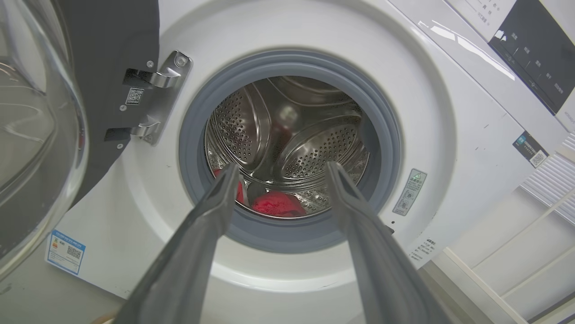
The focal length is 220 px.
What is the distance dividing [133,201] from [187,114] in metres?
0.18

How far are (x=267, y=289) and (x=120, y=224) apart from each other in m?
0.29

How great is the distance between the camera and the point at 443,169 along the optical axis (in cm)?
33.0

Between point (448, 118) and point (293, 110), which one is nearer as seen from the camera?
point (448, 118)

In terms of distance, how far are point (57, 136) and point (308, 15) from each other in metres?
0.27

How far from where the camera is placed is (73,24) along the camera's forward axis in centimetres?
16.0

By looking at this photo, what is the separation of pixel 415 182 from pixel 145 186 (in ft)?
1.44

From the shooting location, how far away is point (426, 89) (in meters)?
0.29

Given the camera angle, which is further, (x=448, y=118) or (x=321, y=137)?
(x=321, y=137)

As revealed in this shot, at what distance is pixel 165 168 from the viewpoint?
35.6 cm

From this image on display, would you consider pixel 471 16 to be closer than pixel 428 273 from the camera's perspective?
Yes

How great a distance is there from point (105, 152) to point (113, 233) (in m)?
0.21

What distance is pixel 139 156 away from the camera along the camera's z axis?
34.7cm

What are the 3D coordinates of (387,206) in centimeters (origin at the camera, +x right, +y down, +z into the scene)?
(17.1, 8.4, 37.2)

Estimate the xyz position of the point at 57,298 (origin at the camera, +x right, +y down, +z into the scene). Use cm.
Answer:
(-46.4, 28.9, 42.4)

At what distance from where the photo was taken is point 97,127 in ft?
0.77

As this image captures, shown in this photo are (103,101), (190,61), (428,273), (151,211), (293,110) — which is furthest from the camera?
(428,273)

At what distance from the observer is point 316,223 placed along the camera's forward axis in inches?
17.57

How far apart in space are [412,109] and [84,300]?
2.365ft

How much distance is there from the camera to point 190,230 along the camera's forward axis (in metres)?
0.07

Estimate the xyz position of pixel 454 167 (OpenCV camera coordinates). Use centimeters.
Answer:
(24.7, 1.5, 31.8)

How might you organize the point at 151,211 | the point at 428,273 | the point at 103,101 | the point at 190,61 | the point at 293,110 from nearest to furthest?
the point at 103,101, the point at 190,61, the point at 151,211, the point at 293,110, the point at 428,273

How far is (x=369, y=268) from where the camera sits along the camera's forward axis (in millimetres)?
64
